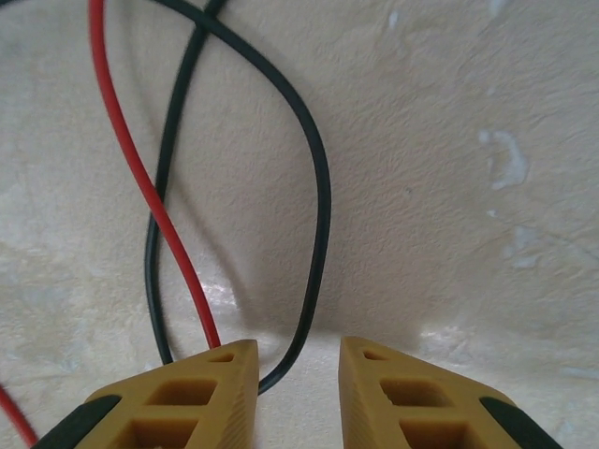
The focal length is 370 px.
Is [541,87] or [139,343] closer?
[541,87]

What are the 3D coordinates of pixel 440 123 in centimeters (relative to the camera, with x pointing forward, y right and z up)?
(8.5, 3.3, 2.3)

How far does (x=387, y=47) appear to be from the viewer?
0.083 metres

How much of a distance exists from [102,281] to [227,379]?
0.063 meters

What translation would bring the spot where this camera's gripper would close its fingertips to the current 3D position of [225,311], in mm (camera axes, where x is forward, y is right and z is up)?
(14, -22, 8)

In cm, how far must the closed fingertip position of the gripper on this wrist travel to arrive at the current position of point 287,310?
1.4

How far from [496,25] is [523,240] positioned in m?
0.050

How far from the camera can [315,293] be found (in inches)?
3.81

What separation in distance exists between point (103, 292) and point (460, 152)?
0.356 feet

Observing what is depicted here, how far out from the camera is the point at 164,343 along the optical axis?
111 millimetres

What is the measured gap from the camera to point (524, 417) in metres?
0.059

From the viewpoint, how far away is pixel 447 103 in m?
0.084

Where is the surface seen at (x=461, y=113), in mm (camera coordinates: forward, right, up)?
(84, 38, 25)

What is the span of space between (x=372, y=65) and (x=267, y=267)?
0.057 m

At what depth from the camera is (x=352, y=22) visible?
8.3cm

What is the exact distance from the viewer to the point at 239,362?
3.05 inches

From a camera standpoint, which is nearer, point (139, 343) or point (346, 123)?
point (346, 123)

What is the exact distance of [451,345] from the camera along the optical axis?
99 mm

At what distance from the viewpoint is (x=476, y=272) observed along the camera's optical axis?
93mm

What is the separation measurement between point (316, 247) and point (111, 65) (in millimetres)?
70

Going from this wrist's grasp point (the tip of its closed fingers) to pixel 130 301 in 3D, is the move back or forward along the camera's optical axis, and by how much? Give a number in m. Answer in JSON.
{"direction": "forward", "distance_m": 0.018}

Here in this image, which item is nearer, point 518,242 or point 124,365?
point 518,242

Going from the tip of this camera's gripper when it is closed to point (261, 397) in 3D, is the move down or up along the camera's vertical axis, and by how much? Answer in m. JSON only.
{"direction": "down", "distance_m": 0.020}

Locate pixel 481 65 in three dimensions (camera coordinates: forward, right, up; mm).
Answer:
(81, 41, 35)

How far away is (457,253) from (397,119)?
0.120ft
